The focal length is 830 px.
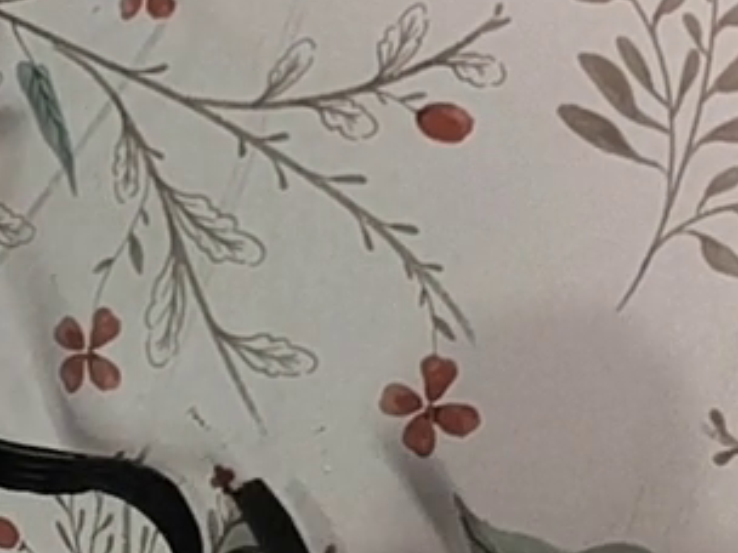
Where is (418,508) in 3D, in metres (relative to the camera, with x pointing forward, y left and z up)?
(0.107, -0.007, -0.030)

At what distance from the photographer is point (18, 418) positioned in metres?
0.127

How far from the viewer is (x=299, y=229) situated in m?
0.117

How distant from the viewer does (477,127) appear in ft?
0.366

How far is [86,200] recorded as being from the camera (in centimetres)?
12.9

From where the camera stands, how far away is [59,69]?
135 mm

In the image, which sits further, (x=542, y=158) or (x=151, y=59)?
(x=151, y=59)

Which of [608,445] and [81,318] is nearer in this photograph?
[608,445]

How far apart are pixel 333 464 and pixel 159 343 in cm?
3.3

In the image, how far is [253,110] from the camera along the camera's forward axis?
12.2cm

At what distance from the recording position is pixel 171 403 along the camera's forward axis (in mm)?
119

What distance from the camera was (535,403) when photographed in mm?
104

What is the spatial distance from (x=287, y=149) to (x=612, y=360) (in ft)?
0.180

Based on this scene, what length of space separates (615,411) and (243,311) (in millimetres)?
53

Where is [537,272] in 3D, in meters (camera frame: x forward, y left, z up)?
(0.107, -0.022, 0.000)

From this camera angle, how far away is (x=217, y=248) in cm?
12.1

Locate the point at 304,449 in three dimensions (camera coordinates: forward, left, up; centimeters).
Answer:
(11.2, 0.9, -2.4)

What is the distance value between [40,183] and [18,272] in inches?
0.63

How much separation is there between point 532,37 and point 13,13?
96mm

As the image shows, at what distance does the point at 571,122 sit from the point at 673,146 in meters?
0.014
